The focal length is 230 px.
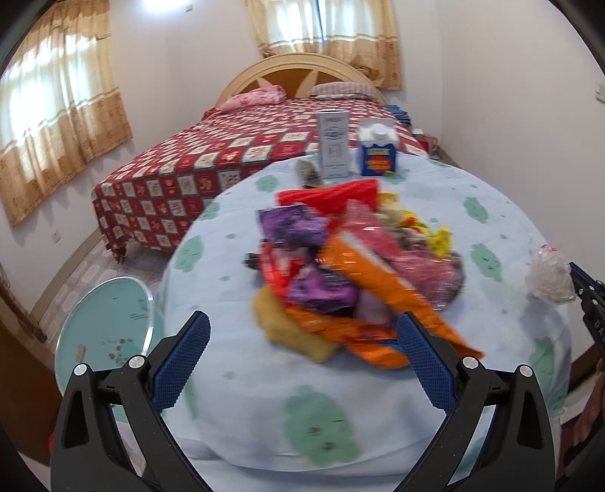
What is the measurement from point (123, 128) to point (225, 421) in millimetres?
2637

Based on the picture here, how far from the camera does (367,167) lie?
0.421 meters

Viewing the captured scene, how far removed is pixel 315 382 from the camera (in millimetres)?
152

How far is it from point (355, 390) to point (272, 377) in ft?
0.204

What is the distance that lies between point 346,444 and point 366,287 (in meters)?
0.110

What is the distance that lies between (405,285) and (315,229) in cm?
8.4

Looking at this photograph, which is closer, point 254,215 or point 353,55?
point 254,215

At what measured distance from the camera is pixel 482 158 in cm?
128.2

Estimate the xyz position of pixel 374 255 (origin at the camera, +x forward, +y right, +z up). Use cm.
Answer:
(15.2, 4.8, -0.4)

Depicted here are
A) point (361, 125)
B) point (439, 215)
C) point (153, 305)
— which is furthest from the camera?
point (361, 125)

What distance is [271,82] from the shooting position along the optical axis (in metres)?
2.072

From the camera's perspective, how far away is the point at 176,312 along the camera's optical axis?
0.698ft

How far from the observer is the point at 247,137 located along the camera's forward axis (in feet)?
2.502

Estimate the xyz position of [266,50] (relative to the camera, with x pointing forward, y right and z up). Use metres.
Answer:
(1.835, -0.401, 2.162)

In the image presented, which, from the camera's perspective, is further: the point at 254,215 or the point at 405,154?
the point at 405,154

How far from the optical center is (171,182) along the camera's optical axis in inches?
29.96

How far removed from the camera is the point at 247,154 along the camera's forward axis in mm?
658
